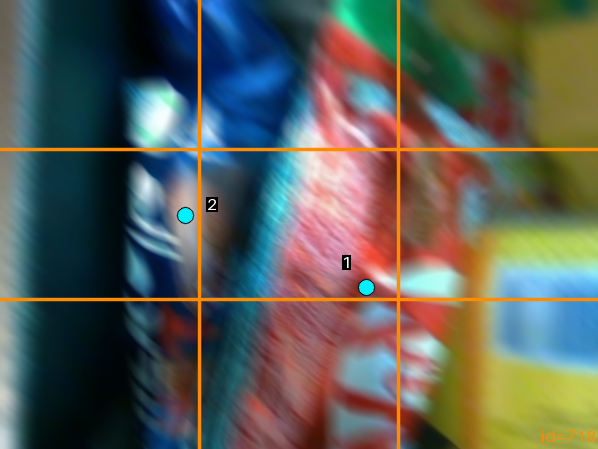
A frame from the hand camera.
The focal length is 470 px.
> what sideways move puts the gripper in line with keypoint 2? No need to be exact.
Left by 1 cm.
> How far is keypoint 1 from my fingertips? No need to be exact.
5 cm.
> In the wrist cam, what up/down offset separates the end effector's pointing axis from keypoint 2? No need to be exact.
Up by 5 cm.
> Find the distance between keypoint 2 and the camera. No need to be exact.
8 cm.
